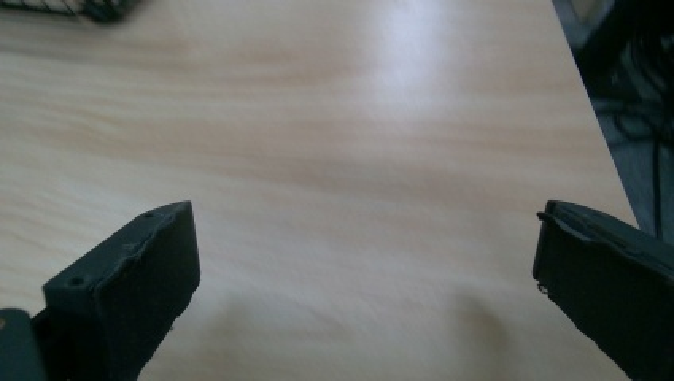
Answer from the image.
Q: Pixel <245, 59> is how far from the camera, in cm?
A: 17.8 cm
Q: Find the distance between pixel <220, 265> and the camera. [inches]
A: 4.5 in
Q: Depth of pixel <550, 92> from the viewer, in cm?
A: 16.9 cm
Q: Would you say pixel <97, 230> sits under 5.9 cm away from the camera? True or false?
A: False
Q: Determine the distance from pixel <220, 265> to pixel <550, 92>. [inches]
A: 6.7 in
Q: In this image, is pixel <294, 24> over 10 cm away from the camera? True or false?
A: True
